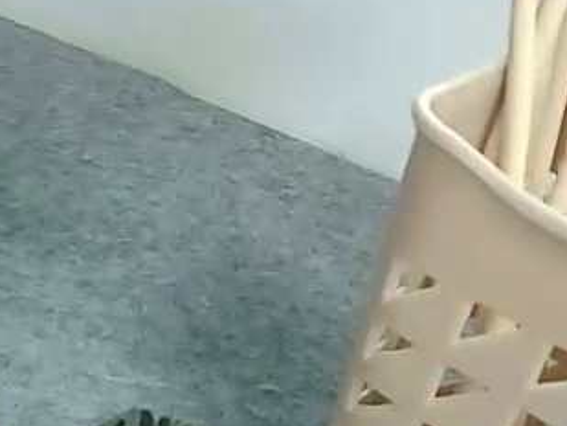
Prompt: distance camera the spot at pixel 151,98
Response: Maybe 0.524 metres.

Prompt: distance camera the spot at pixel 52,13
Response: Maybe 0.580 metres.

Prompt: distance camera the spot at pixel 105,68
Response: Maybe 0.547 metres.

Prompt: distance camera the spot at pixel 527,147
Response: Maybe 0.190 metres.

Prompt: distance camera the spot at pixel 66,404
Response: Maybe 0.282 metres.

Prompt: distance camera the spot at pixel 391,171
Response: Maybe 0.501 metres.

